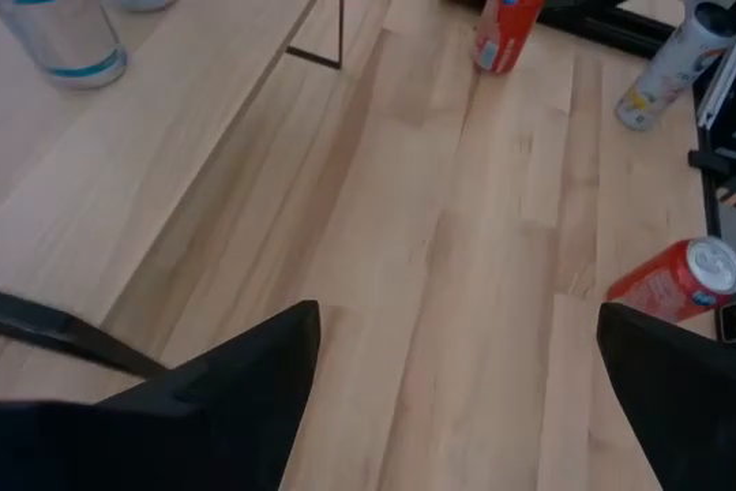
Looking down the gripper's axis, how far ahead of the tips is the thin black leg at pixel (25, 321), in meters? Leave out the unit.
0.085
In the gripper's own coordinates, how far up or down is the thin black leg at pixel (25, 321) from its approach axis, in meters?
0.047 down
